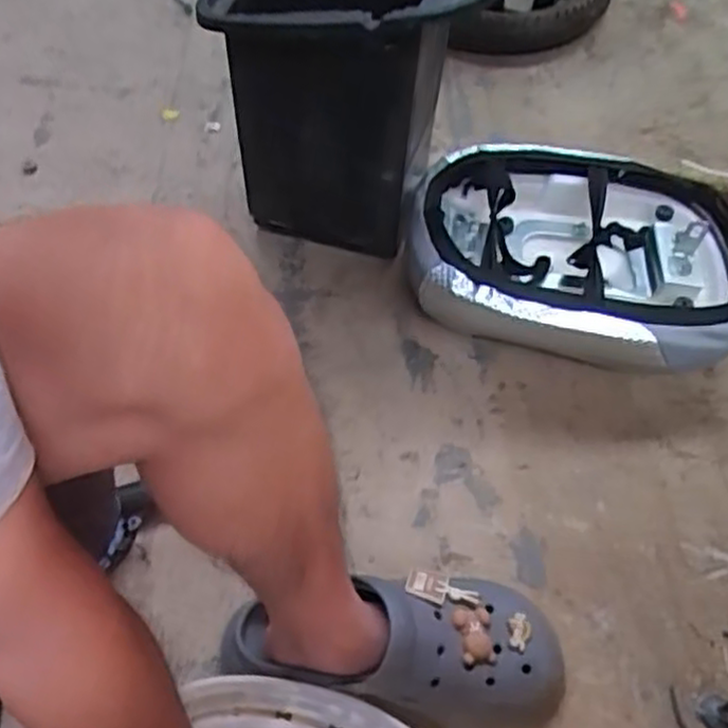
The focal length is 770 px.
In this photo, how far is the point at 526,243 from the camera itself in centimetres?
84.6

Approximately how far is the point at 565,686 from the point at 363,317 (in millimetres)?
404

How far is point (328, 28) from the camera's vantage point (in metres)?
0.629

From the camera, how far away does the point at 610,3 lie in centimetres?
115.1

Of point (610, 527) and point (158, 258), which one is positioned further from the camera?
point (610, 527)

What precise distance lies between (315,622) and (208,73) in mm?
769

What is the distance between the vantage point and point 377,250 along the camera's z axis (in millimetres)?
872

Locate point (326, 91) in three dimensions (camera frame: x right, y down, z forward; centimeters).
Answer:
(-3.4, -24.5, 68.6)

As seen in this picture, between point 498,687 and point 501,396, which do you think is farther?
point 501,396

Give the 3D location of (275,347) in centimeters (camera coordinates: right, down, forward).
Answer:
(-4.1, -0.8, 36.1)

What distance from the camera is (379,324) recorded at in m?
0.838

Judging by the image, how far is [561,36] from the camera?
1047mm

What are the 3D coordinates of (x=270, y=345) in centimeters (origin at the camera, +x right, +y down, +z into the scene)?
(-4.3, -0.9, 35.7)

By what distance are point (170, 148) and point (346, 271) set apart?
32.0 cm

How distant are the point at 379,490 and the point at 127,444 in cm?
41.9

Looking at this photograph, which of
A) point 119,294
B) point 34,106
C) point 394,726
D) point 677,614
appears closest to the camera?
point 119,294

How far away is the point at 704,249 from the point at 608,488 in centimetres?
27.3

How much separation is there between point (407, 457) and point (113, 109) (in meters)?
0.623

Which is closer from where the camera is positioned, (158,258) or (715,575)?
(158,258)

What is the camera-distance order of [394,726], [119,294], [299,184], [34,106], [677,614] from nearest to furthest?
[119,294]
[394,726]
[677,614]
[299,184]
[34,106]

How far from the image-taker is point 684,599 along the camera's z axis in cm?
70.2

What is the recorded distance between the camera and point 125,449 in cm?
36.9

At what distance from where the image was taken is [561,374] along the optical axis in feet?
2.707
